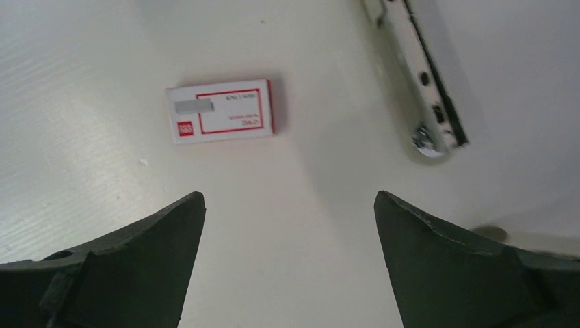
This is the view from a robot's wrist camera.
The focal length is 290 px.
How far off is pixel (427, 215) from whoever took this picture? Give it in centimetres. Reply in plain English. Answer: That's 10.9cm.
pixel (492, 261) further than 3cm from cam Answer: Yep.
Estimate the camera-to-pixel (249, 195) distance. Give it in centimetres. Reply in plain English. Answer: Pixel (249, 195) sits about 21.8cm away.
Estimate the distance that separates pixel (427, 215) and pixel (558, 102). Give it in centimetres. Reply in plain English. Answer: 18.3cm
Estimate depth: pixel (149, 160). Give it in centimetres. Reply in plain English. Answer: Roughly 21.4cm from the viewpoint.
